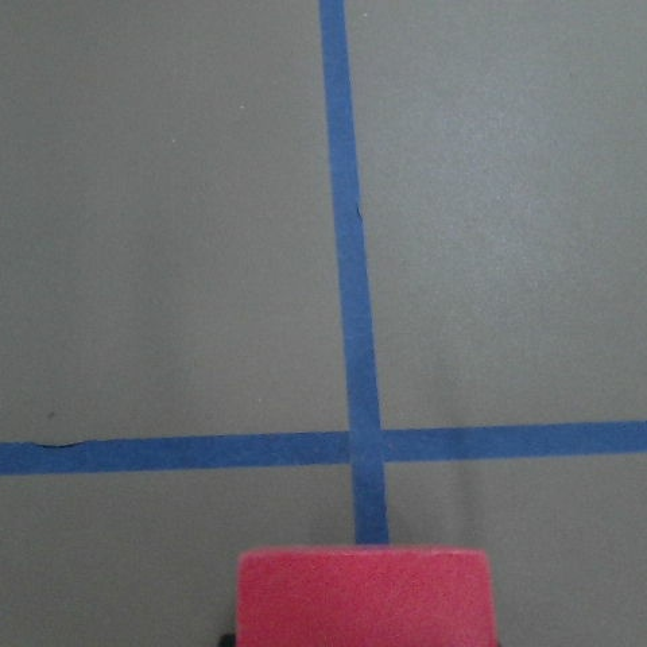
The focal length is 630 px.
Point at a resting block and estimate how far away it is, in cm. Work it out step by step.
Position in the image: (371, 596)
Endpoints: (239, 597), (491, 597)
Size in pixels = 491 - 239 = 252 px
Actual size ≈ 5.9 cm
Depth = focal length · actual size / size in pixels = 630 · 5.9 / 252 = 14.8 cm
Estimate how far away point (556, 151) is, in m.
0.228
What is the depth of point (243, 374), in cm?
20.2
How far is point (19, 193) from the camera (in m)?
0.226
